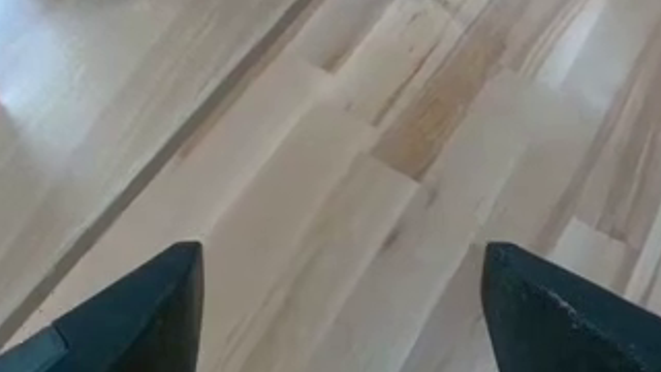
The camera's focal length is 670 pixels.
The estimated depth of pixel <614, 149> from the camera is 44.9 cm.
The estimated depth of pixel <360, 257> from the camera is 40.2 cm.
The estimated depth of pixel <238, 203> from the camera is 41.6 cm.
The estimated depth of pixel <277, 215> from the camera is 41.3 cm.
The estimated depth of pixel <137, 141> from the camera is 26.0 cm.
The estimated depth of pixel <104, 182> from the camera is 24.9 cm.
